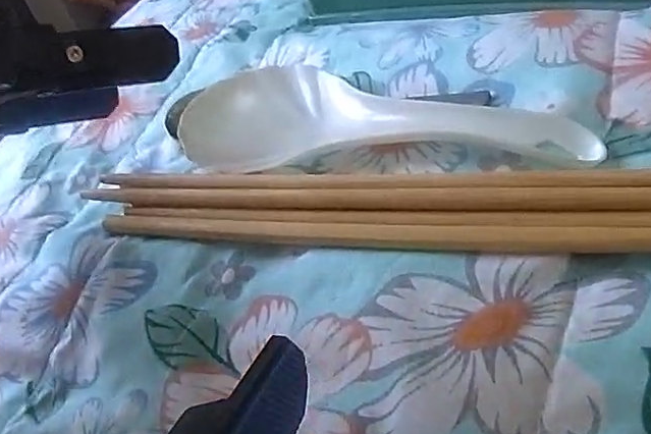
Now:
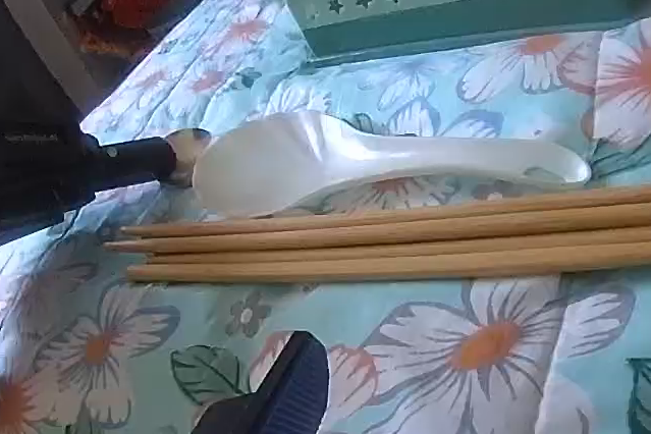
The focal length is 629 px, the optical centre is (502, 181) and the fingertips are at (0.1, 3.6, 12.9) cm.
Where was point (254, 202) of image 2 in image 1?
[242, 156]
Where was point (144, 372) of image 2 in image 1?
[114, 330]
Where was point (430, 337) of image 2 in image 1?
[431, 312]
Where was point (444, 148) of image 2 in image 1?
[450, 114]
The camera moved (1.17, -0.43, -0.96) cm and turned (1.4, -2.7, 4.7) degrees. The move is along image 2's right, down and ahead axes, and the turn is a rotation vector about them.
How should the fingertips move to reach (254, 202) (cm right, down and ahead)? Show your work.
Same point in image 1: (242, 156)
Lens distortion: large, but it has little effect on this depth
With the camera's turn undone = (242, 156) rotated by (-1.4, 2.7, -4.7) degrees = (276, 191)
Shift in x = 276 − 254 = 22 px
Pixels from centre = 276 − 502 = -226 px
Depth = (focal length × move right − pixels from centre × move ahead) ÷ shift = (629 × 1.17 − (-226) × (-0.96)) ÷ 22 = (735.93 − 216.96) ÷ 22 = 518.97 ÷ 22 = 23.6 cm
Right of the camera ≈ -9.9 cm
Down from the camera ≈ 0.8 cm
From the fingertips = (right, down, depth) − fingertips = (-9.9, 0.8, 23.6) − (0.1, 3.6, 12.9) = (-10.0, -2.8, 10.7) cm
Would closing now pinch that exact spot? no
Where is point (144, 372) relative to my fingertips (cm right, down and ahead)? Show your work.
Same point in image 1: (114, 330)
Lens distortion: large, but it has little effect on this depth
With the camera's turn undone = (114, 330) rotated by (-1.4, 2.7, -4.7) degrees = (165, 372)
Shift in x = 165 − 144 = 21 px
Pixels from centre = 165 − 502 = -337 px
Depth = (focal length × move right − pixels from centre × move ahead) ÷ shift = (629 × 1.17 − (-337) × (-0.96)) ÷ 21 = (735.93 − 323.52) ÷ 21 = 412.41 ÷ 21 = 19.6 cm
Right of the camera ≈ -13.2 cm
Down from the camera ≈ 7.0 cm
From the fingertips = (right, down, depth) − fingertips = (-13.2, 7.0, 19.6) − (0.1, 3.6, 12.9) = (-13.3, 3.4, 6.7) cm
Would closing now pinch that exact spot? no
